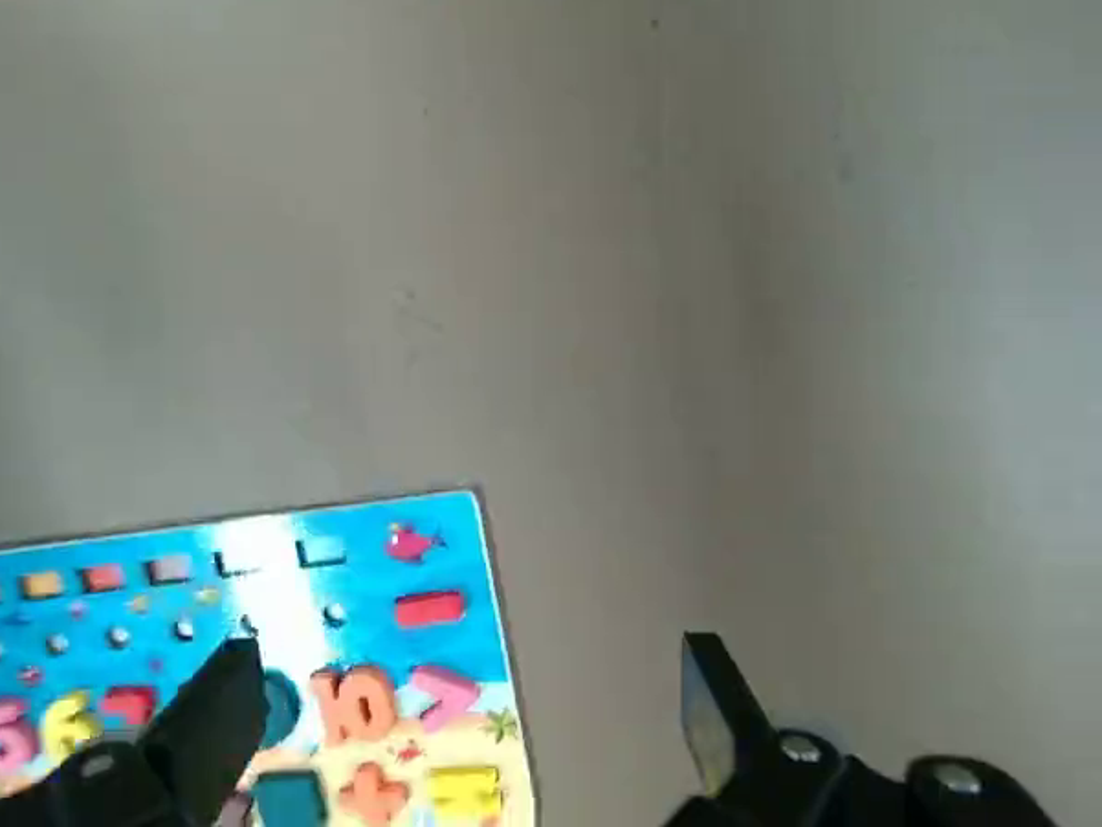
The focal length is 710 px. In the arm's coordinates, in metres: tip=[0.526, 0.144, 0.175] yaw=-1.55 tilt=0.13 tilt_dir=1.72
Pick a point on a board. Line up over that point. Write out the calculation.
Board: pixel (61, 642)
Going straight down, the gripper lands at: (549, 460)
Error right in the picture ≈ -0.255 m
Error up in the picture ≈ -0.103 m
Picture right, in the arm's axes = (cos(yaw), sin(yaw)) = (cos(-1.55), sin(-1.55)) = (0.021, -1.000)
Picture up, in the arm's axes = (-sin(yaw), cos(yaw)) = (1.000, 0.021)
Move = error right · picture right + error up · picture up = -0.255 · (0.021, -1.000) + (-0.103) · (1.000, 0.021) = (-0.108, 0.253) m
New position = tip + move = (0.526, 0.144) + (-0.108, 0.253) = (0.418, 0.397) m
Length of the move = √((-0.108)² + 0.253²) = 0.275 m
Lined up already (within 0.02 m)? 0.275 ≥ 0.02, so no
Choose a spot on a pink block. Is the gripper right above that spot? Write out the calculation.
Pink block: pixel (451, 690)
Going straight down, the gripper lands at: (549, 460)
Error right in the picture ≈ -0.045 m
Error up in the picture ≈ -0.110 m
Picture right, in the arm's axes = (cos(yaw), sin(yaw)) = (cos(-1.55), sin(-1.55)) = (0.021, -1.000)
Picture up, in the arm's axes = (-sin(yaw), cos(yaw)) = (1.000, 0.021)
Move = error right · picture right + error up · picture up = -0.045 · (0.021, -1.000) + (-0.110) · (1.000, 0.021) = (-0.111, 0.043) m
New position = tip + move = (0.526, 0.144) + (-0.111, 0.043) = (0.415, 0.187) m
Length of the move = √((-0.111)² + 0.043²) = 0.119 m
Lined up (within 0.02 m)? 0.119 ≥ 0.02, so no
